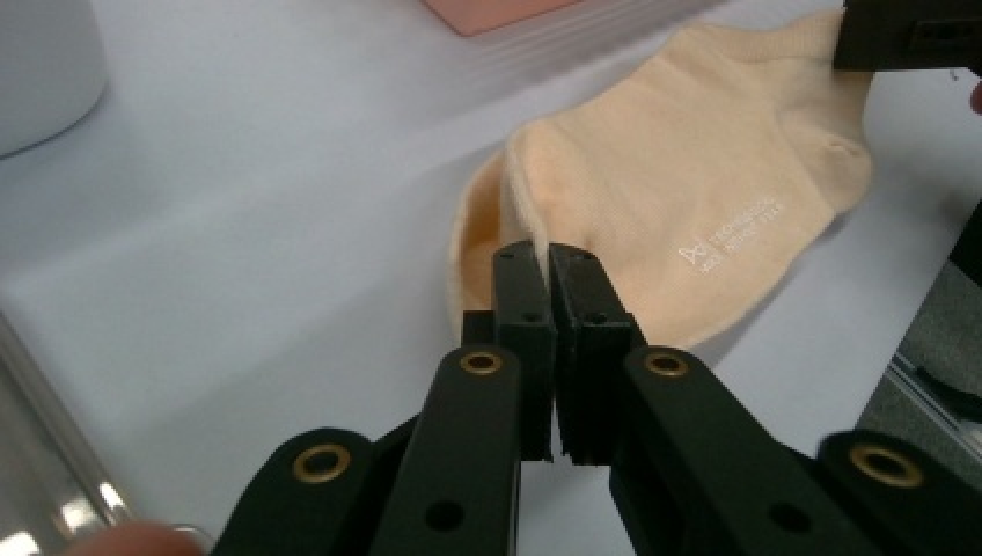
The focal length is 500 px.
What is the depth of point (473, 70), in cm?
19.1
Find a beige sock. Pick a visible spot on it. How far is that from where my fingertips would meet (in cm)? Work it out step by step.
Where the fingertips would meet: at (533, 311), depth ≈ 11.4 cm
Beige sock: at (691, 177), depth ≈ 16.3 cm
Ahead = object depth - fingertip depth = 16.3 - 11.4 = 4.9 cm
Right of the fingertips ≈ 5.6 cm
Down from the fingertips ≈ -4.0 cm
Total distance = sqrt(ahead^2 + right^2 + down^2) = sqrt(4.9^2 + 5.6^2 + (-4.0)^2) = 8.4 cm
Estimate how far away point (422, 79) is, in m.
0.181
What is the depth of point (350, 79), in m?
0.172
